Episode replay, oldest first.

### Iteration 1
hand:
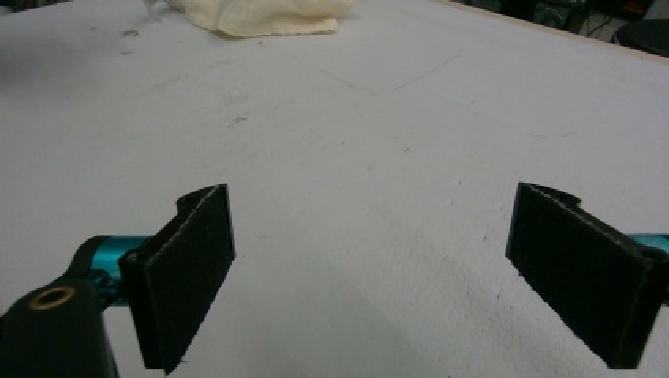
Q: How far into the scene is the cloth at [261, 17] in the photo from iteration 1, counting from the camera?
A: 36.8 cm
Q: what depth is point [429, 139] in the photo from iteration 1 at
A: 24.1 cm

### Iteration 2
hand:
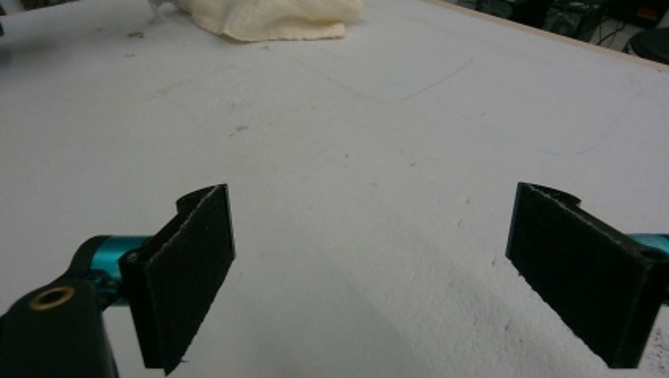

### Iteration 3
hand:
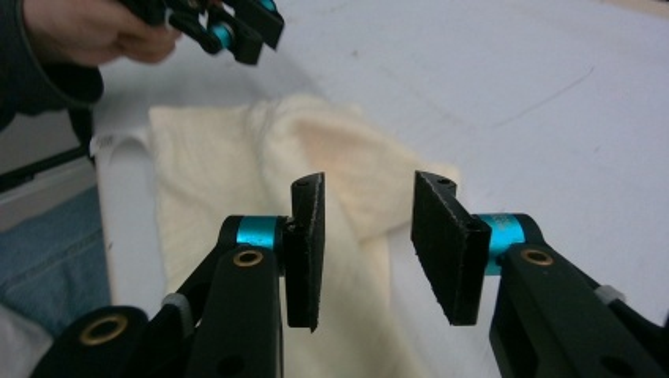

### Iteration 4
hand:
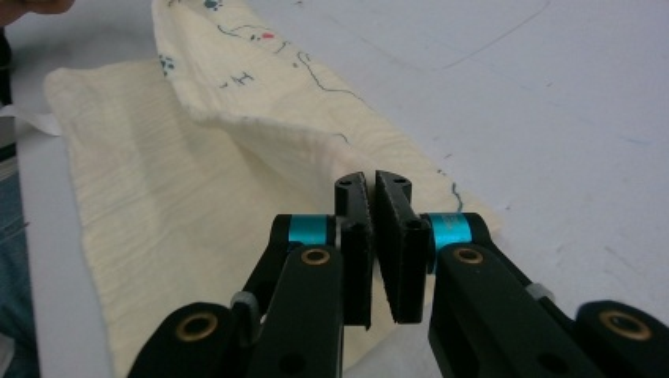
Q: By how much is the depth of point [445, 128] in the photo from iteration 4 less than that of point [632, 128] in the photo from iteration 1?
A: 4.4 cm
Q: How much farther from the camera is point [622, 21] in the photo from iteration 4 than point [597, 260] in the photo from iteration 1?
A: 17.0 cm
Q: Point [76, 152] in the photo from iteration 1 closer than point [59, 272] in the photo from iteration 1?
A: No
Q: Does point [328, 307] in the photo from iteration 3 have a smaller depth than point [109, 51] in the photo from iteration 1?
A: Yes
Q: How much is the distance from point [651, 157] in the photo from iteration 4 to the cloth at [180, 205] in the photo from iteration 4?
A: 25.3 cm
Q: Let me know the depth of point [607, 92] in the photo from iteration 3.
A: 26.3 cm
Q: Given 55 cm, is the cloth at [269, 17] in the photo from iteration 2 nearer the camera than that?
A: Yes
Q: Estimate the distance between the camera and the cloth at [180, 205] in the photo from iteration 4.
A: 19.8 cm
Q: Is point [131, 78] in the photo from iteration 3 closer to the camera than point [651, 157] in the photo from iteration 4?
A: No
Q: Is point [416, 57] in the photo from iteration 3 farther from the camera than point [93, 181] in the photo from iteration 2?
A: Yes
